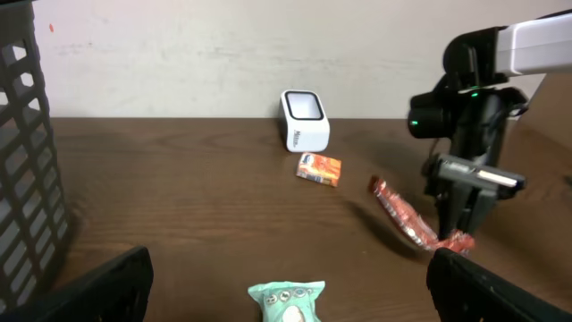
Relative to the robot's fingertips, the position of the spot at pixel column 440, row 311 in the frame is lower.
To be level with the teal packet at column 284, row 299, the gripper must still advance 5.4 in.
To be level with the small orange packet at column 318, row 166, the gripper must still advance 15.4 in.
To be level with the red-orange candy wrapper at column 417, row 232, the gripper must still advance 8.5 in.
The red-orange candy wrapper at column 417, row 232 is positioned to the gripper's right.
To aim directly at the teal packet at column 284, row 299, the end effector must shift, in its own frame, down.
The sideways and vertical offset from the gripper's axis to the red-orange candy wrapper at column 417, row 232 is 6.4 in to the right and 6.5 in down.
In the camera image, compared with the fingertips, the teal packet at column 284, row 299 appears lower.
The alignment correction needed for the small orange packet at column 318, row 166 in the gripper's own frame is 2.1 in to the right and 6.5 in down.
